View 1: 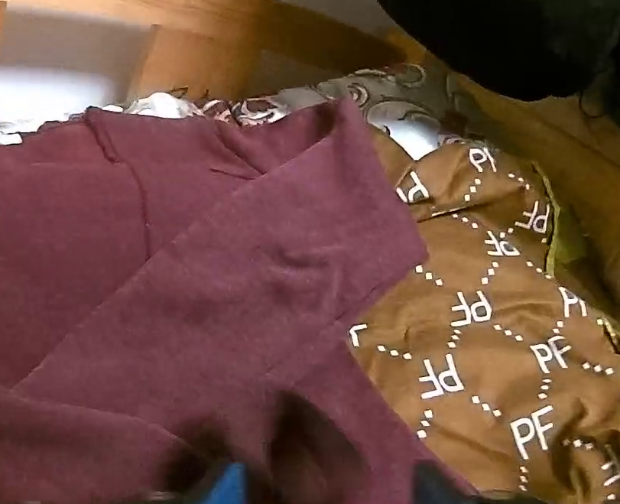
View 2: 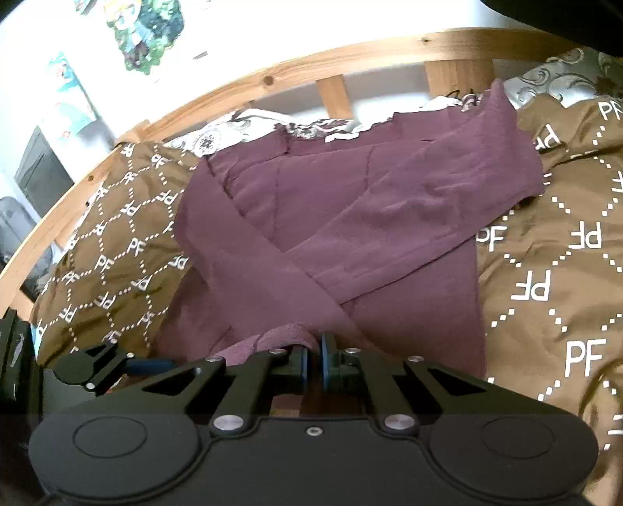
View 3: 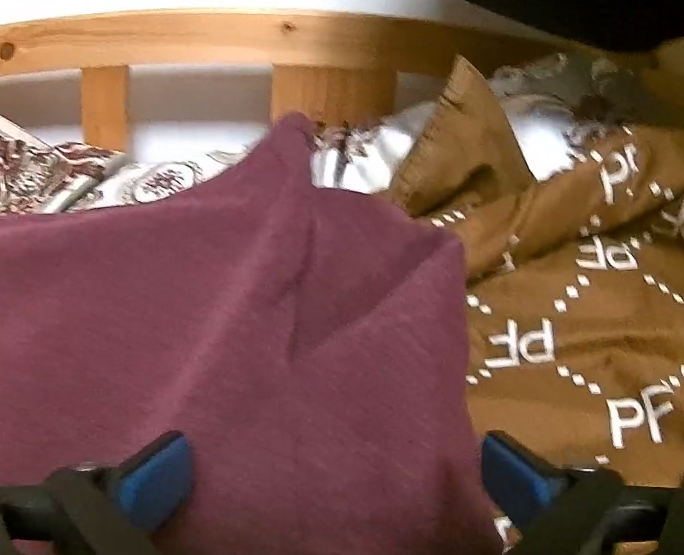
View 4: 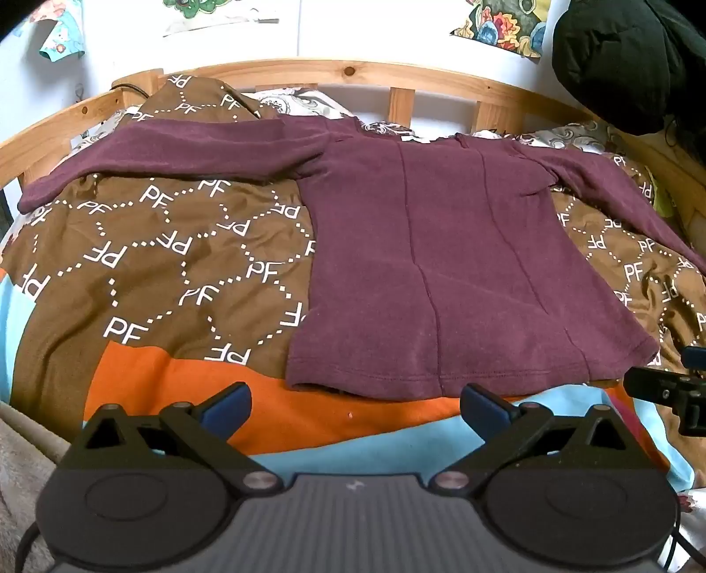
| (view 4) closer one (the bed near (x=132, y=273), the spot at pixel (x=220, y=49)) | the bed near (x=132, y=273) |
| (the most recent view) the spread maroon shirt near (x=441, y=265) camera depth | 0.332 m |
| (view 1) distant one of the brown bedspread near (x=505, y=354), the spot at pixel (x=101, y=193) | the brown bedspread near (x=505, y=354) |
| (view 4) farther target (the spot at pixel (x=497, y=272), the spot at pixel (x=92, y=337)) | the spot at pixel (x=497, y=272) |
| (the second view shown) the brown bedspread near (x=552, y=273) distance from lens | 0.177 m |
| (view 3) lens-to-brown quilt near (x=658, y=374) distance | 0.214 m |
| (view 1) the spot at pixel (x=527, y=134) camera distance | 0.611 m |
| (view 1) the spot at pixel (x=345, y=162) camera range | 0.375 m |
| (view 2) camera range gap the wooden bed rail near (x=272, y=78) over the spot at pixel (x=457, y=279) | 0.220 m |
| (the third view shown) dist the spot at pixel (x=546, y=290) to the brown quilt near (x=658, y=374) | 0.072 m |
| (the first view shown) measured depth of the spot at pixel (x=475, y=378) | 0.354 m |
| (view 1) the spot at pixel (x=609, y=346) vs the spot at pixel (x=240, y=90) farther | the spot at pixel (x=240, y=90) |
